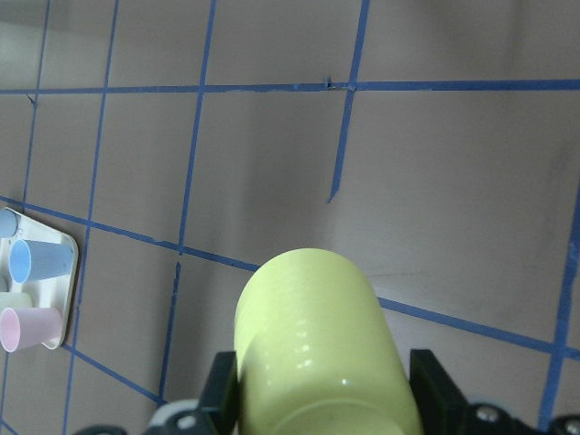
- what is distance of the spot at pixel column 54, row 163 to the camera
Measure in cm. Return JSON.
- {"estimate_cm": 84.1}
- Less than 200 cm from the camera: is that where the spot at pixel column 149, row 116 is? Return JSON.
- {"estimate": true}
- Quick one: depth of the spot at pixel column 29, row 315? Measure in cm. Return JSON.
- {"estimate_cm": 75.4}
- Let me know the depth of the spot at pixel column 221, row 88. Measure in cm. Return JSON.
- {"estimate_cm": 60.9}
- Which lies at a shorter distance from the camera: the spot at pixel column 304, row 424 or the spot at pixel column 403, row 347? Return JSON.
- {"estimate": "spot at pixel column 304, row 424"}
